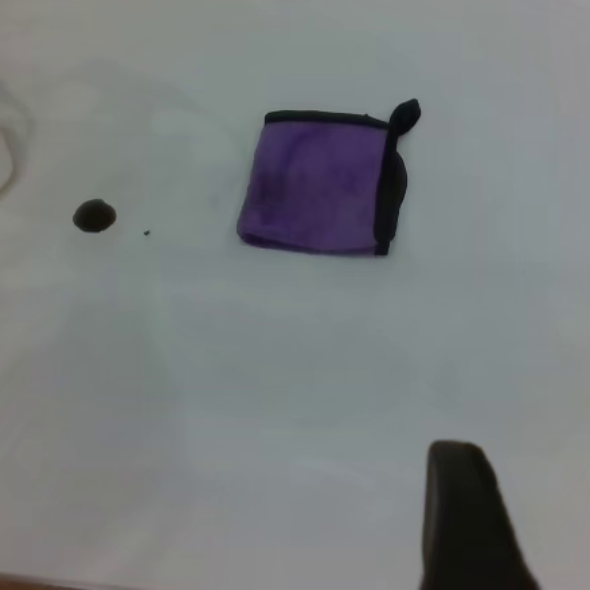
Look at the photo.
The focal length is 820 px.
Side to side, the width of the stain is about 2.8 cm.
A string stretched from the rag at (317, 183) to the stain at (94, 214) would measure 16.6 cm.
